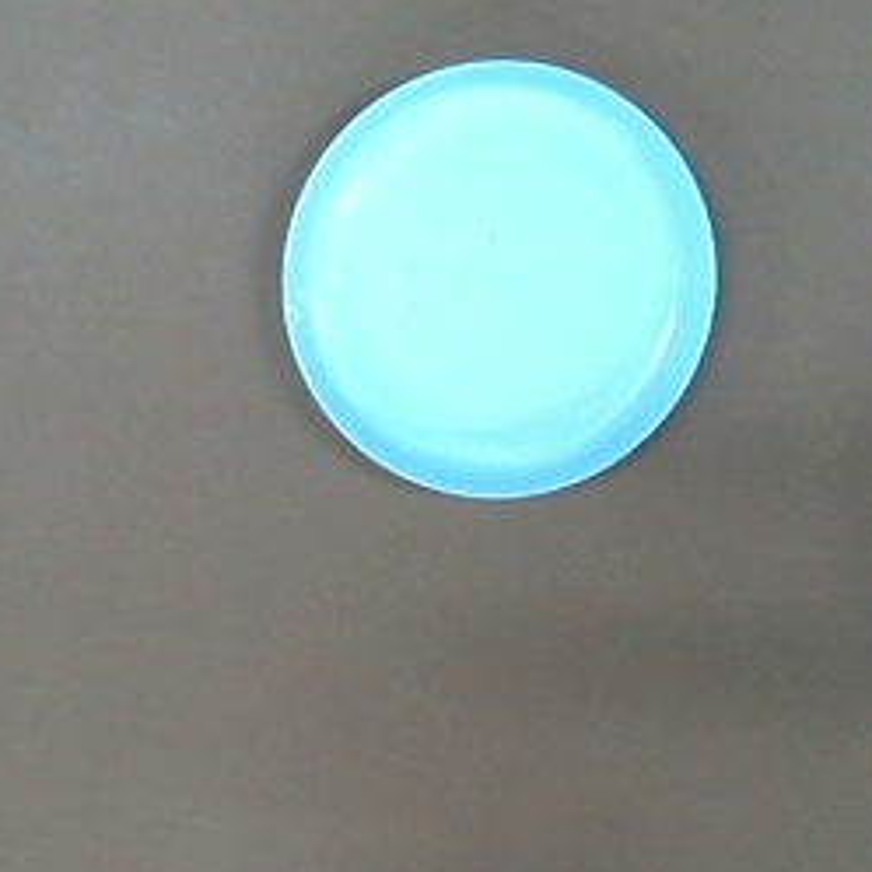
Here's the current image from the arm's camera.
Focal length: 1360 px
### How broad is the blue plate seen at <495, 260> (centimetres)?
Around 18.5 cm

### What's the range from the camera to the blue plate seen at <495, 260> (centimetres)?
Around 59.3 cm

